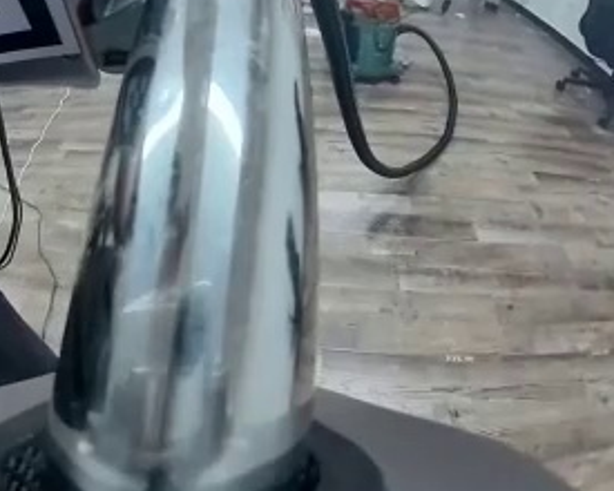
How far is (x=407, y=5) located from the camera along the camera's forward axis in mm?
2673

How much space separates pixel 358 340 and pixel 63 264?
37.15 inches

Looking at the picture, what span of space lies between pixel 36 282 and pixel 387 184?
1298 millimetres

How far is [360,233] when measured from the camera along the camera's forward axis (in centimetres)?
116.3

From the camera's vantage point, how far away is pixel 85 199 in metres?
1.099

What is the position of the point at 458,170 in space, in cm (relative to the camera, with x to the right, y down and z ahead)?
(61.7, -27.9, 140.4)

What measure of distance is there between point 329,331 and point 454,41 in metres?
2.311

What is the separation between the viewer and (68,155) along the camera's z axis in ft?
4.058

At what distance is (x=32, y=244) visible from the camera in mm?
941

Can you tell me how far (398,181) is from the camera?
1327mm

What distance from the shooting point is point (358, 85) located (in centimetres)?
173.4

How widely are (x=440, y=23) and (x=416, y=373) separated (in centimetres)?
264.8

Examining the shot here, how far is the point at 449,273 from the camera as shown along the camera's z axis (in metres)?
1.114

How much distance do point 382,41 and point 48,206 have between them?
67.94 inches

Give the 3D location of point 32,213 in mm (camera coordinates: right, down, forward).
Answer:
(-1055, -107, 1019)

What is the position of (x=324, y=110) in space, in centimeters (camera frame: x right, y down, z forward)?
(10.9, -62.2, 157.3)

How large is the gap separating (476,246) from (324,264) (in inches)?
20.69

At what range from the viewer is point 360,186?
1292mm
